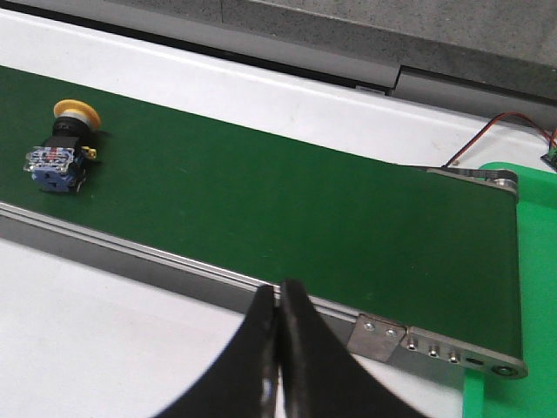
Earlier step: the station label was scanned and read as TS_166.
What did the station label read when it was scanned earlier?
The station label read TS_166.

What is the range offset of point (67, 22) behind point (75, 225)?
About 27.1 cm

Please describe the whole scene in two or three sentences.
A long dark green belt in a metal frame runs across a white surface, with a small part that has an orange round cap, a black middle and a blue body lying on its left side. A bright green surface is visible on the right, and thin wires come up near the belt's far right corner. The dark tips of a gripper reach in from the bottom of the view.

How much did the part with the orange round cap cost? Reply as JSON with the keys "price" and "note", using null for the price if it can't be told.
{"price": null, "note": "The photo doesn't show what the part cost."}

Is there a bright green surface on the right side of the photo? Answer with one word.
Yes

